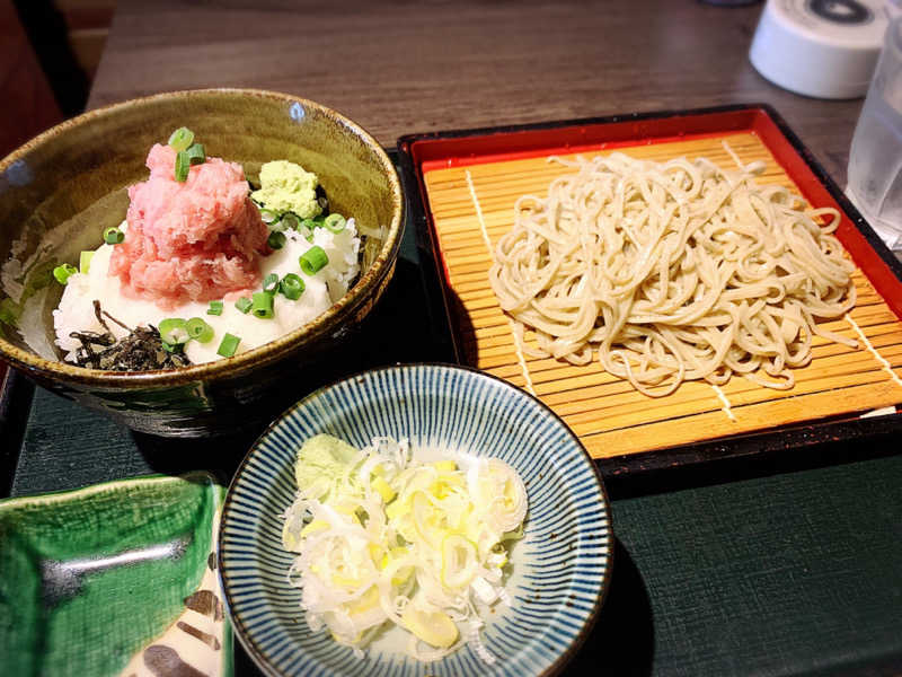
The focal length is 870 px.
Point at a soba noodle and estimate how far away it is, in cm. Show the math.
Position in the image: (672, 273)
Opposite edges: (496, 256), (855, 293)
Size in pixels = √((855 − 496)² + (293 − 256)²) = 361 px
Physical size ≈ 14.2 cm
Depth = focal length × physical size ÷ size in pixels = 870 × 14.2 ÷ 361 = 34.2 cm
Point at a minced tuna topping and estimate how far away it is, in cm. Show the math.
Position in the image: (189, 234)
Opposite edges: (136, 297), (242, 170)
Size in pixels = √((242 − 136)² + (297 − 170)²) = 165 px
Physical size ≈ 5.1 cm
Depth = focal length × physical size ÷ size in pixels = 870 × 5.1 ÷ 165 = 26.9 cm
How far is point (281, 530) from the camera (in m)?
0.246
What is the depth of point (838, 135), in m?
0.460
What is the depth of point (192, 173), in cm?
26.8
